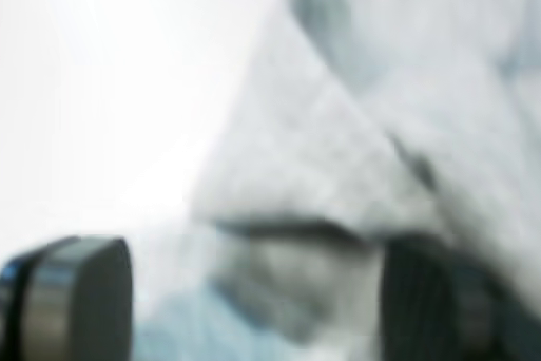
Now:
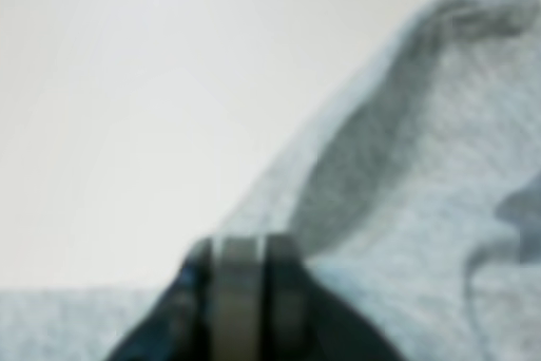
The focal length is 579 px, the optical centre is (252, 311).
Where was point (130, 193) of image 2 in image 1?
[118, 162]
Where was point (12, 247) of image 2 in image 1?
[23, 234]
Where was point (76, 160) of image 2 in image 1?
[65, 148]
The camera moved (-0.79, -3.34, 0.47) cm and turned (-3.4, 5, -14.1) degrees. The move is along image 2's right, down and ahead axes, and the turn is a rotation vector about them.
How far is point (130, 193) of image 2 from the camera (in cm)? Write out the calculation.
Same point in image 1: (118, 162)
Lens distortion: small
Without the rotation = (118, 162) rotated by (3.4, -5, 14.1) degrees = (108, 85)
Shift in y = 85 - 193 = -108 px
Pixels from centre = 85 - 311 = -226 px
Depth = (focal length * move down - pixels from centre * move ahead) / shift = (579 * (-3.34) - (-226) * 0.47) / (-108) = (-1933.86 - (-106.22)) / (-108) = -1827.64 / (-108) = 16.9 cm
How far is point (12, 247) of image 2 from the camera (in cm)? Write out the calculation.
Same point in image 1: (23, 234)
Lens distortion: small
Without the rotation = (23, 234) rotated by (3.4, -5, 14.1) degrees = (-9, 133)
Shift in y = 133 - 247 = -114 px
Pixels from centre = 133 - 311 = -178 px
Depth = (focal length * move down - pixels from centre * move ahead) / shift = (579 * (-3.34) - (-178) * 0.47) / (-114) = (-1933.86 - (-83.66)) / (-114) = -1850.2 / (-114) = 16.2 cm
